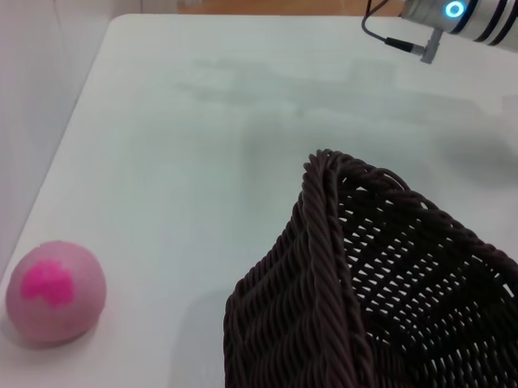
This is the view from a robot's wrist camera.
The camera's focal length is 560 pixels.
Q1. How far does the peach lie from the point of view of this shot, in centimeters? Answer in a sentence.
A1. Judging by eye, the peach is 35.3 centimeters from the camera.

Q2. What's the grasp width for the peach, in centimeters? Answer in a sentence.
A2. To fit around the peach, the fingers should spread 6.1 centimeters.

